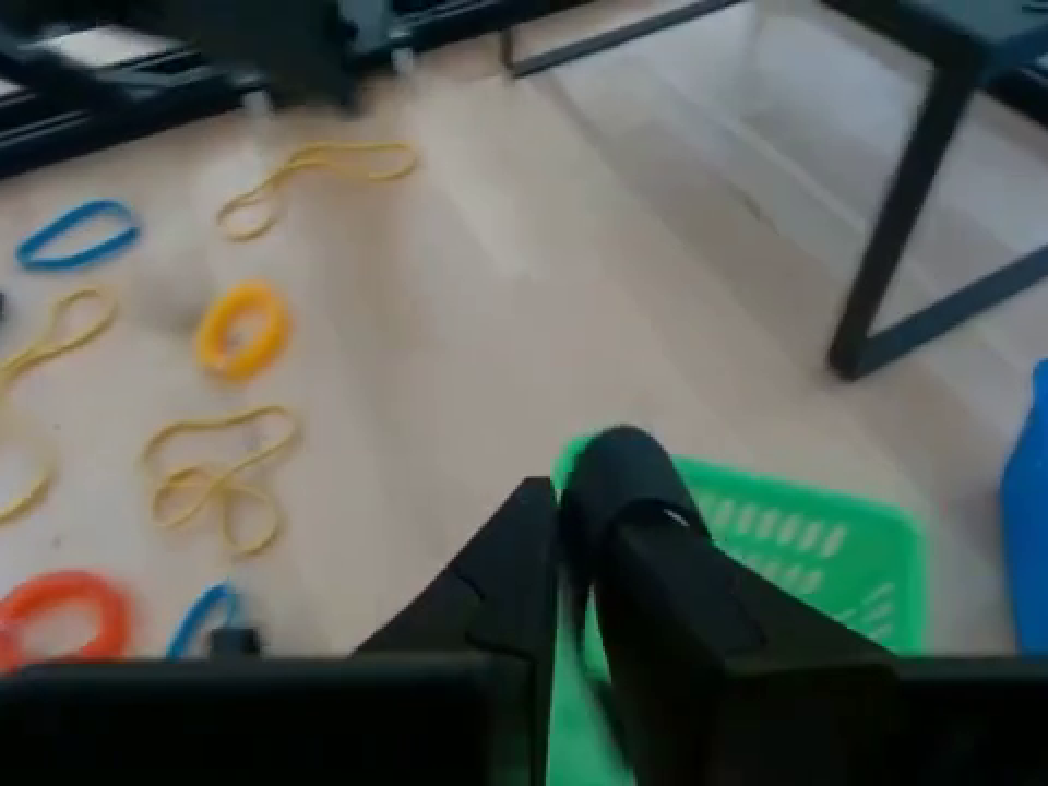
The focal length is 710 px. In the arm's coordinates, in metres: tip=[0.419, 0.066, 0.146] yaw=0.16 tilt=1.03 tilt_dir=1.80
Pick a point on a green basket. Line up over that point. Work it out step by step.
Green basket: pixel (832, 544)
Spot straight below the gripper: (593, 746)
Offset right in the picture ≈ 0.082 m
Offset up in the picture ≈ 0.052 m
Picture right, in the arm's axes = (cos(yaw), sin(yaw)) = (cos(0.16), sin(0.16)) = (0.987, 0.159)
Picture up, in the arm's axes = (-sin(yaw), cos(yaw)) = (-0.159, 0.987)
Move = offset right · picture right + offset up · picture up = 0.082 · (0.987, 0.159) + 0.052 · (-0.159, 0.987) = (0.073, 0.064) m
New position = tip + move = (0.419, 0.066) + (0.073, 0.064) = (0.492, 0.130) m
Distance to move = √(0.073² + 0.064²) = 0.097 m
Lined up to begin with (within 0.02 m)? 0.097 ≥ 0.02, so no
